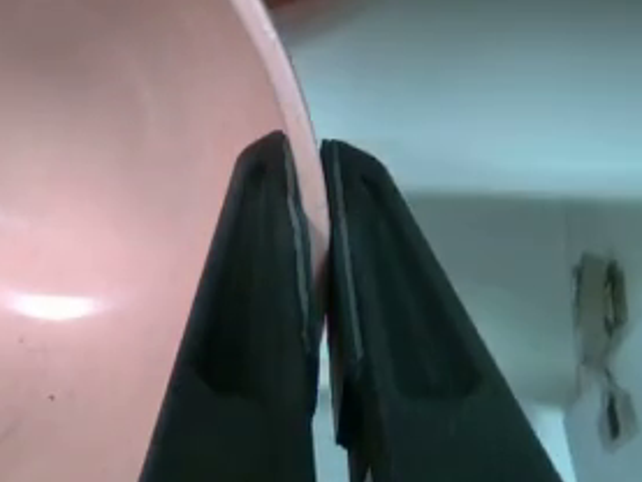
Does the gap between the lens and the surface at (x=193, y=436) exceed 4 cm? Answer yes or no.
Yes.
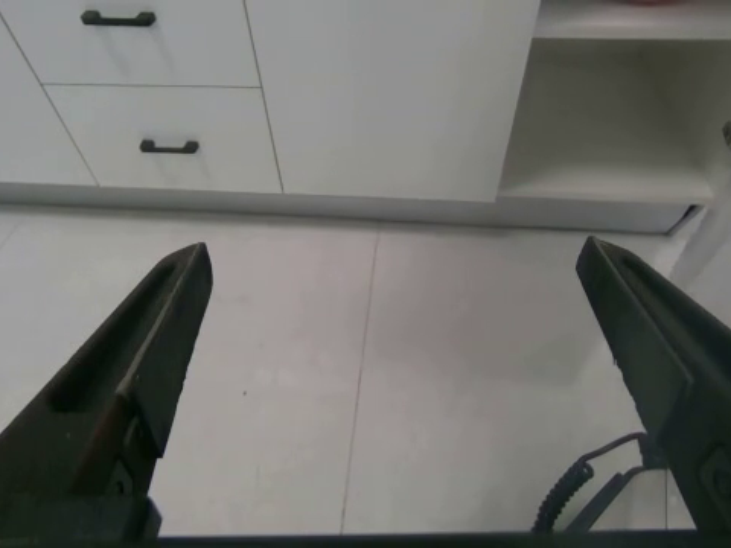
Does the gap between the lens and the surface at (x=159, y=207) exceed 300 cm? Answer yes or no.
No.
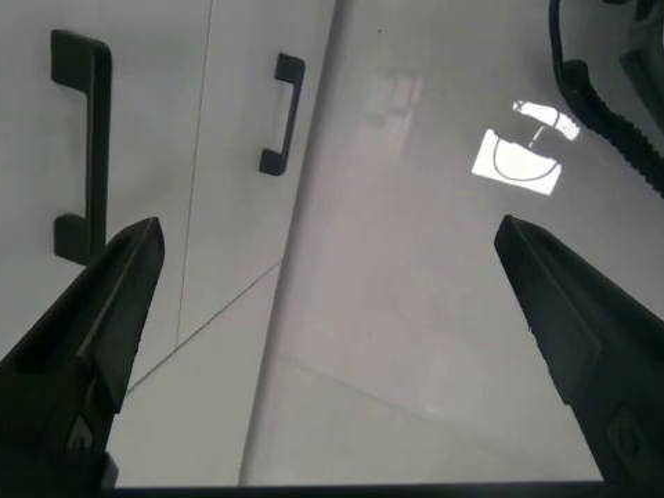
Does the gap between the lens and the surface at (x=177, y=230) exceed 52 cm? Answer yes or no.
No.
